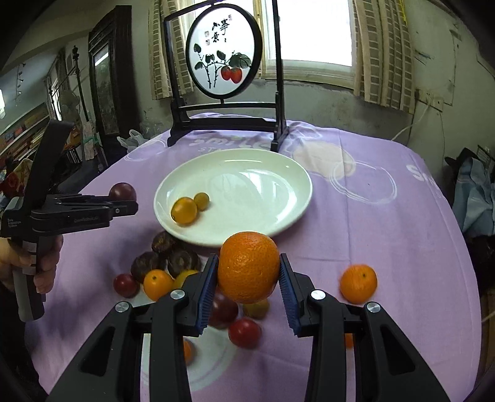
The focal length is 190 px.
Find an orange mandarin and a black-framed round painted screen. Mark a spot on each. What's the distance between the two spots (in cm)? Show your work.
Orange mandarin: pixel (249, 267), depth ≈ 9.5 cm
Black-framed round painted screen: pixel (224, 65), depth ≈ 39.1 cm
Difference in the image plane ≈ 41.5 cm
Depth difference = 39.1 − 9.5 = 29.6 cm
Total distance = √(difference in the image plane² + depth difference²) = √(41.5² + 29.6²) = 51.0 cm
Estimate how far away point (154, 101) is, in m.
1.23
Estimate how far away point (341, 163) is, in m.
0.37
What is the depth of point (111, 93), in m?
1.03
